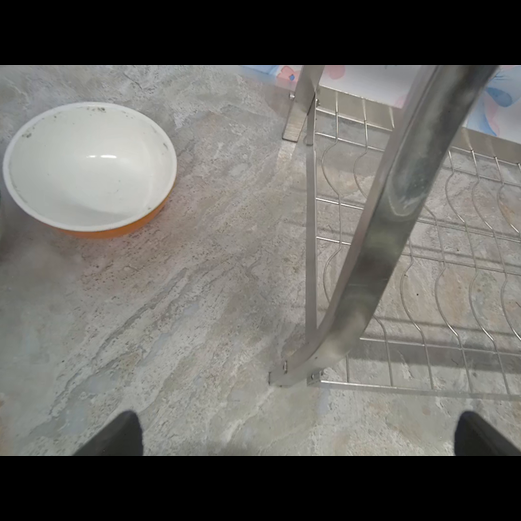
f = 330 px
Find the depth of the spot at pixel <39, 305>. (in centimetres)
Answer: approximately 27.9 centimeters
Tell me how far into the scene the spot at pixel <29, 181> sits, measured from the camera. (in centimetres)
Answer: approximately 26.6 centimeters
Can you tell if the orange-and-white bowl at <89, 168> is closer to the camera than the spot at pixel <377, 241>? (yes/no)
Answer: no
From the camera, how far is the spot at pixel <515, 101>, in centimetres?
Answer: approximately 43.4 centimeters
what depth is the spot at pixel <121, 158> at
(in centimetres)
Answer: approximately 31.5 centimeters
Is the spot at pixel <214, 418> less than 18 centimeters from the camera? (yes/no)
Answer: no
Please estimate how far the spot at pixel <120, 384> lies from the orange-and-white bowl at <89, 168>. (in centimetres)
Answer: approximately 17.5 centimeters
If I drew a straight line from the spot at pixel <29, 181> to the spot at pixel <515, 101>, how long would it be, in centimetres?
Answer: approximately 60.3 centimeters
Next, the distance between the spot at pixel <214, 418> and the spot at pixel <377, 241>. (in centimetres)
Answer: approximately 20.0 centimeters
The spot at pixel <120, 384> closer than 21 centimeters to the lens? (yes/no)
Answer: no
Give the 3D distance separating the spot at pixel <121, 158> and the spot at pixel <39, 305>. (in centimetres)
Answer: approximately 13.2 centimeters
